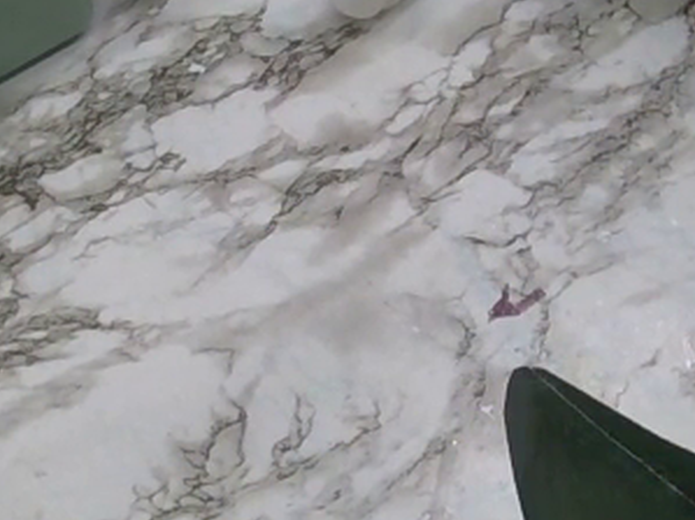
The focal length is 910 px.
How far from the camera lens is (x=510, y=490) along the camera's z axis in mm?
364

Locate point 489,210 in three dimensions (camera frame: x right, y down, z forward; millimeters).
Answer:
(65, -23, 427)

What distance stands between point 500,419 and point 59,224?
0.711 ft

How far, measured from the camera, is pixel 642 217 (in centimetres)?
42.8

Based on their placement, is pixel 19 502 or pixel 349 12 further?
pixel 349 12

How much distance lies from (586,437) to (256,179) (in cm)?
33.1

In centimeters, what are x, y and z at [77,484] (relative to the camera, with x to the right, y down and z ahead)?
(-10.9, 9.0, 35.8)

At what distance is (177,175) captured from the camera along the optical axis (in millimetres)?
432

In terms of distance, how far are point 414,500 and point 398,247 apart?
0.12m

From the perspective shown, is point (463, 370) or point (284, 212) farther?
point (284, 212)

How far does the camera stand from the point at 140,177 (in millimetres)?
430

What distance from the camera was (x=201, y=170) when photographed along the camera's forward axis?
0.43m

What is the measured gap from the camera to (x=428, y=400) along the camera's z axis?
38.1cm

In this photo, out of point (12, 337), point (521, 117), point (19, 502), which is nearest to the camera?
point (19, 502)

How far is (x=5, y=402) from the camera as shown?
374 millimetres

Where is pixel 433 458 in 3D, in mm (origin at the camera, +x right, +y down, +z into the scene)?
(34, 80, 369)

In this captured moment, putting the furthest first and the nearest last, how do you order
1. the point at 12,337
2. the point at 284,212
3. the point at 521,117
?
the point at 521,117, the point at 284,212, the point at 12,337

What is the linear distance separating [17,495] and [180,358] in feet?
0.28

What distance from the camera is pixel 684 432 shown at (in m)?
0.38

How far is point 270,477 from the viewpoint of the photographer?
1.191ft

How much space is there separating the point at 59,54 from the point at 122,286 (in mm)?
144

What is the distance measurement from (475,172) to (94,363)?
0.644 ft

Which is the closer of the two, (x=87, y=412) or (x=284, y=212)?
(x=87, y=412)
